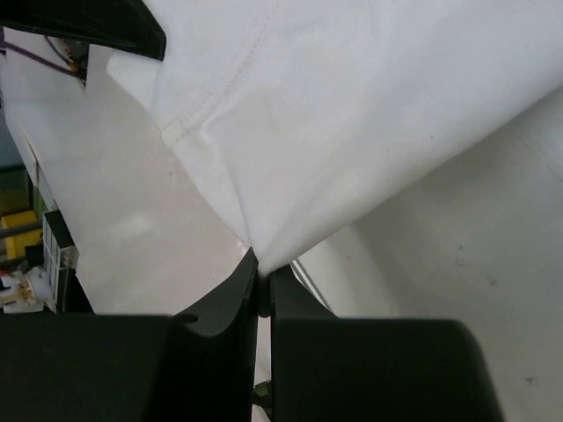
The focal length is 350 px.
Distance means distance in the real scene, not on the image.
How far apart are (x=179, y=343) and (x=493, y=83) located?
0.12 meters

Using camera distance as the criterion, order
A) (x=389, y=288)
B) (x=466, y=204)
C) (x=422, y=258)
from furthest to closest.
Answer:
1. (x=389, y=288)
2. (x=422, y=258)
3. (x=466, y=204)

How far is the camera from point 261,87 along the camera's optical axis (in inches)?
5.81

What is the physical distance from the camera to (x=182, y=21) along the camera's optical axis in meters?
0.16

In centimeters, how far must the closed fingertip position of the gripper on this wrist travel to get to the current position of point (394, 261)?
8.7

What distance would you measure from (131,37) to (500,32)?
15.7 cm

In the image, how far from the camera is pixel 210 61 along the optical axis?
6.26 inches

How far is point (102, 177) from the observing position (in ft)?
1.58

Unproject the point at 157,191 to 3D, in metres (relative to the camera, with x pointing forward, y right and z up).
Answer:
(0.372, -0.135, 0.027)

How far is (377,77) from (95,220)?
1.819 ft

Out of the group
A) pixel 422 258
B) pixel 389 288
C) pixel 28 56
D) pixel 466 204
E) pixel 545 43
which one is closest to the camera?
pixel 545 43

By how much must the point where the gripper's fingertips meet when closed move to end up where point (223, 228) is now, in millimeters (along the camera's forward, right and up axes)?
(153, -45, 6)

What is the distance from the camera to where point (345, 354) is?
0.03m

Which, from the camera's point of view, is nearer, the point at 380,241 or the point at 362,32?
the point at 362,32

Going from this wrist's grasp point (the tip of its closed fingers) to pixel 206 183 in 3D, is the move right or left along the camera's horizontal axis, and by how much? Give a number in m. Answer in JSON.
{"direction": "left", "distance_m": 0.029}

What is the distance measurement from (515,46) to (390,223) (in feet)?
0.35

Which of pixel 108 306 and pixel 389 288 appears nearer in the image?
pixel 389 288

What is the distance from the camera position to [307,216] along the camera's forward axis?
12.4cm

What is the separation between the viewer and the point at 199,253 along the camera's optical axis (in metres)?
0.34

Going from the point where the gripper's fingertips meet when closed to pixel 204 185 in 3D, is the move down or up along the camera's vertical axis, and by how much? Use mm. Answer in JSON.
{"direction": "up", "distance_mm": 31}

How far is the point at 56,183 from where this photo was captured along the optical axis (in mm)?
679

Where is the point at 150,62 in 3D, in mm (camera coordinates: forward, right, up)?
(175, -67, 79)

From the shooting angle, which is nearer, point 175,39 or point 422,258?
point 175,39

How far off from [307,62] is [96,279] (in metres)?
0.66

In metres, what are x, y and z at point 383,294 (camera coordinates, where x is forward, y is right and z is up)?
(0.210, 0.062, -0.048)

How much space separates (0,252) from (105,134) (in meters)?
4.02

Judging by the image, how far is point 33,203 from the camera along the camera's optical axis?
433.4 centimetres
